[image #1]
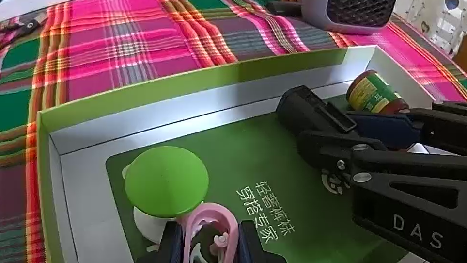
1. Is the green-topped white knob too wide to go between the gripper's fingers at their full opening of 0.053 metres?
No
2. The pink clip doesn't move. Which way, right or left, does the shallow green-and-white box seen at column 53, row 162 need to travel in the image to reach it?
Right
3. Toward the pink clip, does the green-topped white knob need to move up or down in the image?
Down
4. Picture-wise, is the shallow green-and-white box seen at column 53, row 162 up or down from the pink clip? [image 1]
Up
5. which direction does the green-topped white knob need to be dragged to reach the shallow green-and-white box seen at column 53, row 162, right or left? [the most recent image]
Left
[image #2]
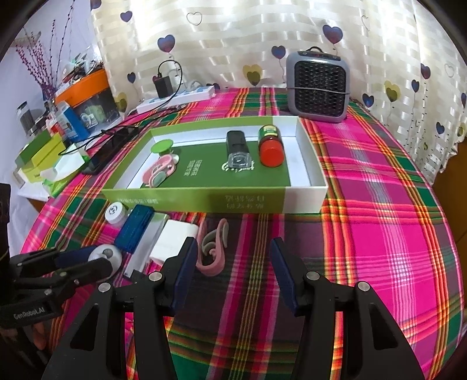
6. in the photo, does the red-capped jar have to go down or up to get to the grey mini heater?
Up
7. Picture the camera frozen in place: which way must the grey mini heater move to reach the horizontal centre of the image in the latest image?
Left
